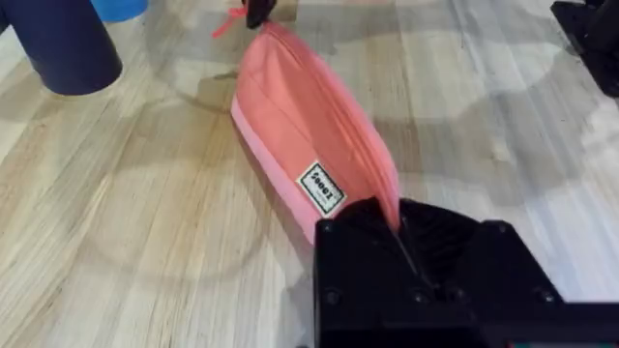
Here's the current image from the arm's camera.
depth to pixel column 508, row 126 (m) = 0.38
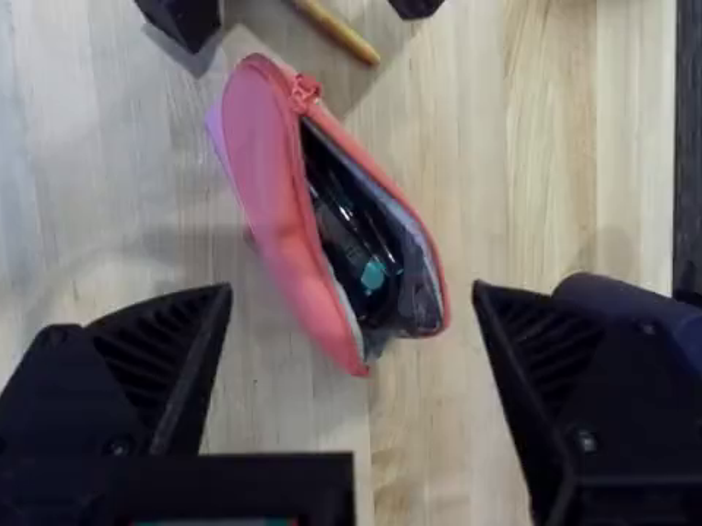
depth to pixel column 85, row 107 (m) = 0.37
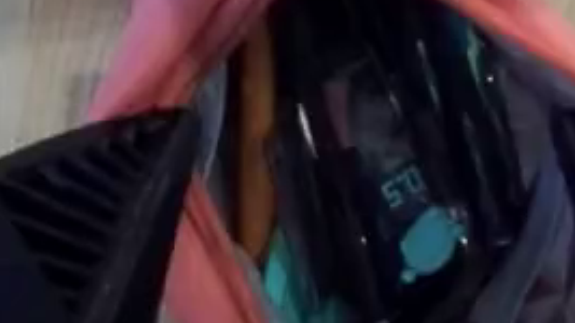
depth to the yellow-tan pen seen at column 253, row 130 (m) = 0.24
